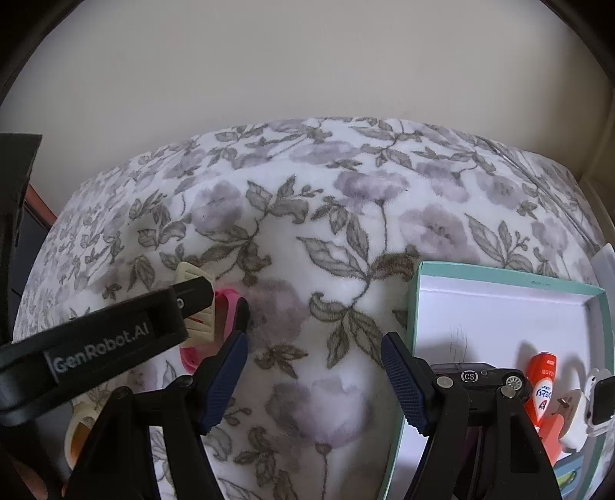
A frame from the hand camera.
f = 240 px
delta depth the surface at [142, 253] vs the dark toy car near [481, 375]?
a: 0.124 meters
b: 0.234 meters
a
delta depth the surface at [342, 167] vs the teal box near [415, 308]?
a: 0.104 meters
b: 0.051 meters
a
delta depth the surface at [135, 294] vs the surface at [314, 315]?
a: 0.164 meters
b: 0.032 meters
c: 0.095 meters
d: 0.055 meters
b
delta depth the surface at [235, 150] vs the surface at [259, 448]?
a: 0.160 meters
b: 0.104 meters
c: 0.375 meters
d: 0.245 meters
a
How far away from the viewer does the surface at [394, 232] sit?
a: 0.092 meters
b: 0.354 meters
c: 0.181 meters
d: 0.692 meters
c
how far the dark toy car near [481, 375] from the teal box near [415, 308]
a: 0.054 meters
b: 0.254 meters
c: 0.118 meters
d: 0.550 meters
a
